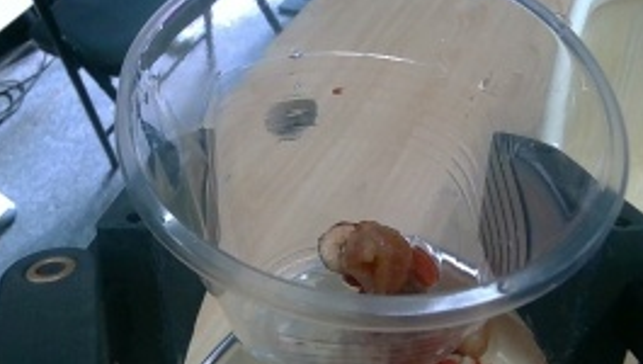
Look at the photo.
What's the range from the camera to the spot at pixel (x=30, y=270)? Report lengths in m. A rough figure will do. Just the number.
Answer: 0.07
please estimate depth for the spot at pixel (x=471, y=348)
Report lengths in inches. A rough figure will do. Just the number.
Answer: 8
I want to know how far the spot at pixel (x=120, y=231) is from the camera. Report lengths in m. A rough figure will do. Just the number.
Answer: 0.07
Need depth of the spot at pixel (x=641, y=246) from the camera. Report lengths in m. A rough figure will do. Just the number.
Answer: 0.08
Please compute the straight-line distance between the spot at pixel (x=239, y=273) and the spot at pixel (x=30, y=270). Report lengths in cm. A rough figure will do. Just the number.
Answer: 3
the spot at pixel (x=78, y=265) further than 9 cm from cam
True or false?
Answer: false
